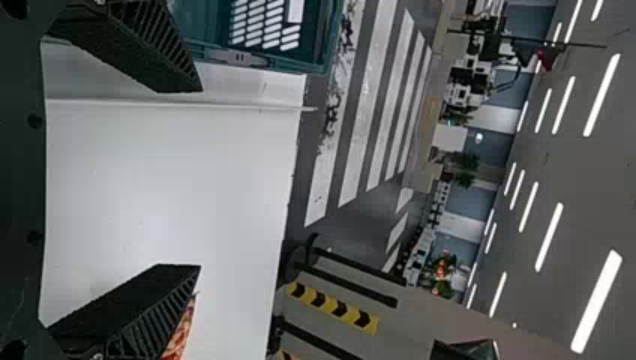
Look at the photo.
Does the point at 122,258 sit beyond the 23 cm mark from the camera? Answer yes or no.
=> Yes
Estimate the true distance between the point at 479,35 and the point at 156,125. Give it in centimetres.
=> 836.4 cm
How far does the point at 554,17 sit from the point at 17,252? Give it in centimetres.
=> 1477.3 cm
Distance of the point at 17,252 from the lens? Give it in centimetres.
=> 12.0 cm
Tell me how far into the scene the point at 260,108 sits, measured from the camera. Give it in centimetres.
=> 50.5 cm
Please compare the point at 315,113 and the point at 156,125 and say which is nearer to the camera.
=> The point at 156,125
